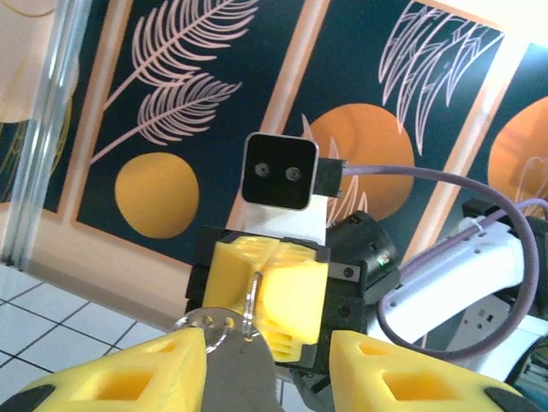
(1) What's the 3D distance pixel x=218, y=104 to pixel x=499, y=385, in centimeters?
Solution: That's roughly 70.1 centimeters.
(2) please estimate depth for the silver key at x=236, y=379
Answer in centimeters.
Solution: The depth is 10.5 centimeters.
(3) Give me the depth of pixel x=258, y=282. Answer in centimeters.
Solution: The depth is 13.1 centimeters.
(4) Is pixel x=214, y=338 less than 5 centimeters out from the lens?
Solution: nope
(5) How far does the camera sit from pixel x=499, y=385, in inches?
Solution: Estimated at 2.6 inches.
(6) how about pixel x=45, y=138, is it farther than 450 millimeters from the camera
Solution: yep
